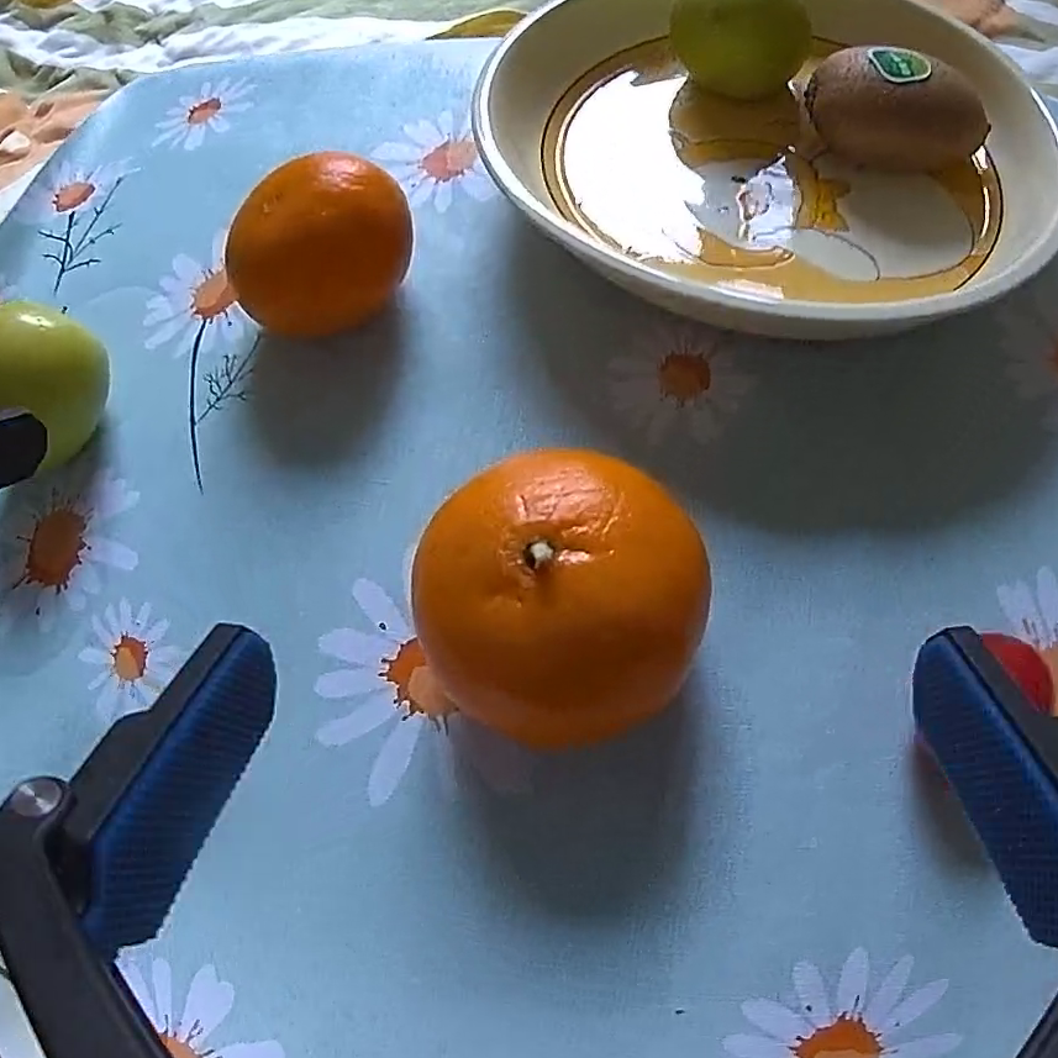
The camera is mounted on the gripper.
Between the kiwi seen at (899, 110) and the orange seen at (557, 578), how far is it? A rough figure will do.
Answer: Roughly 18 centimetres in a straight line.
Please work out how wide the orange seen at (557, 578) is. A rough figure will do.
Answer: Something like 6 centimetres.
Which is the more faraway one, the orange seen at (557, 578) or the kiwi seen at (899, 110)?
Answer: Looks like the kiwi.
